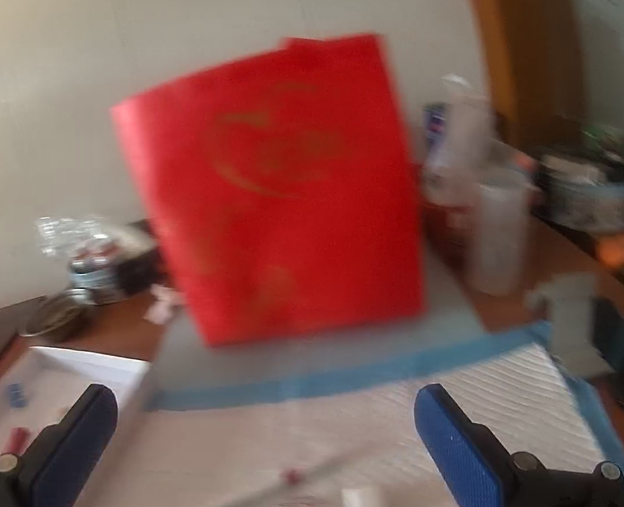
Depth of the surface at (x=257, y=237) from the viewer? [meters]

About 0.335 meters.

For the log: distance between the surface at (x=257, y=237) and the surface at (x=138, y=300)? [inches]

About 13.6 inches.

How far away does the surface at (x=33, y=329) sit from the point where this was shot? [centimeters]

About 47.8 centimeters.

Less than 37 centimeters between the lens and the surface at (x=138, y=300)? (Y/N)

N.

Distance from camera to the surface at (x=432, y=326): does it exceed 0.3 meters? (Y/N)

Y.

